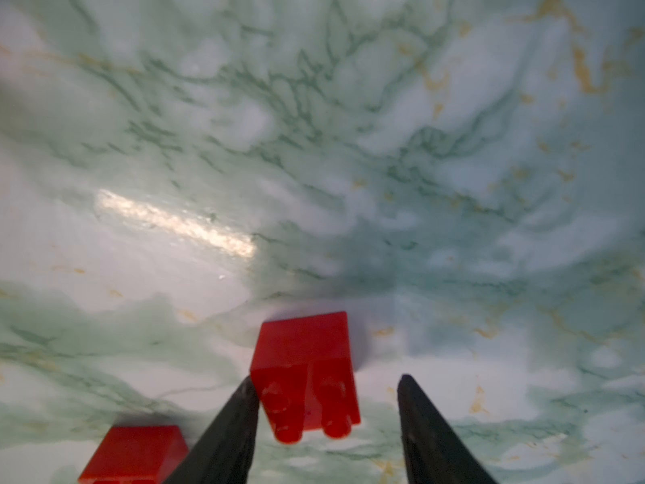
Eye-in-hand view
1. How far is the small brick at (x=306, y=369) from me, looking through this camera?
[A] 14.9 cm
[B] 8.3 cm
B
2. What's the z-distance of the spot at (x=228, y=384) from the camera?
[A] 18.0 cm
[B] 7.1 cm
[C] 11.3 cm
C
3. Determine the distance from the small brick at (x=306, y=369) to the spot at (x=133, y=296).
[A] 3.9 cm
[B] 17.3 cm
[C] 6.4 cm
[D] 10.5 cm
C
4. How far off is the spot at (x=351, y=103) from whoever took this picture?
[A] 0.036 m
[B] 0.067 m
B
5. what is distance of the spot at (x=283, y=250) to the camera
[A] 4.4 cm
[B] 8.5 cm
B
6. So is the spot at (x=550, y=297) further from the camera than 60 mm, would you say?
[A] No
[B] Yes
B
